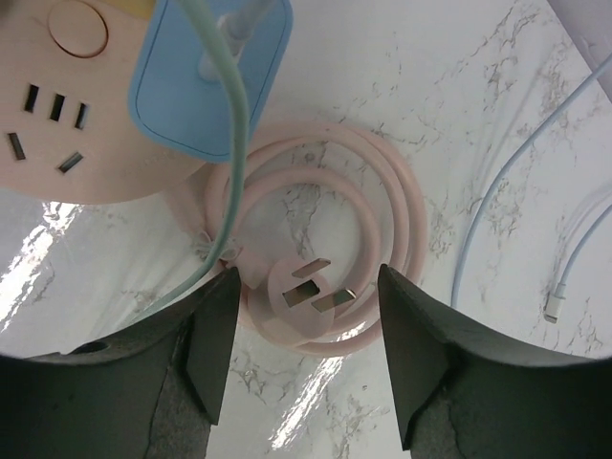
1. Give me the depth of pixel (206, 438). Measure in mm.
approx. 102 mm
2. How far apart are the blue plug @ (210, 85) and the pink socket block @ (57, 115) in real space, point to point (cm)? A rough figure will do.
approx. 6 cm
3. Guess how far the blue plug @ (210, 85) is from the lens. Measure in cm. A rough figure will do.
approx. 9 cm
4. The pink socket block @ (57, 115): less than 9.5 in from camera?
yes
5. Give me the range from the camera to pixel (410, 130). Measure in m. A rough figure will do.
approx. 0.18 m
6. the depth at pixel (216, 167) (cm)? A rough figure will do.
approx. 15 cm
